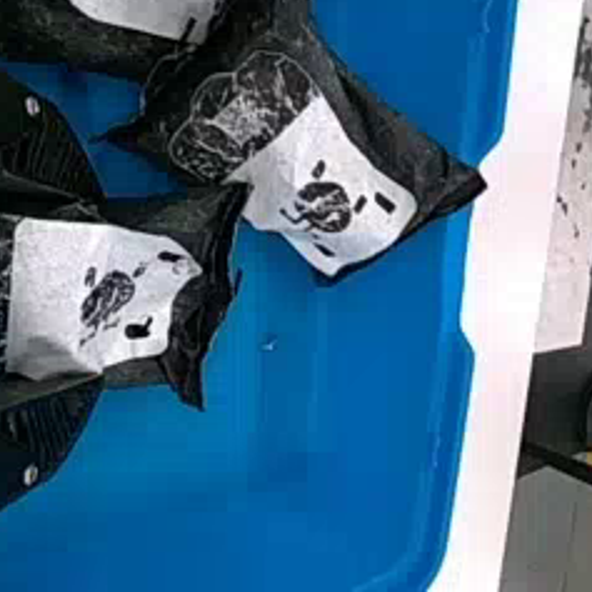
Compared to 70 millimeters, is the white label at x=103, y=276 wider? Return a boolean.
False
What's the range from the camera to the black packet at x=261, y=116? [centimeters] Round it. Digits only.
18
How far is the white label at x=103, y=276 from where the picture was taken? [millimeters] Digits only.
176
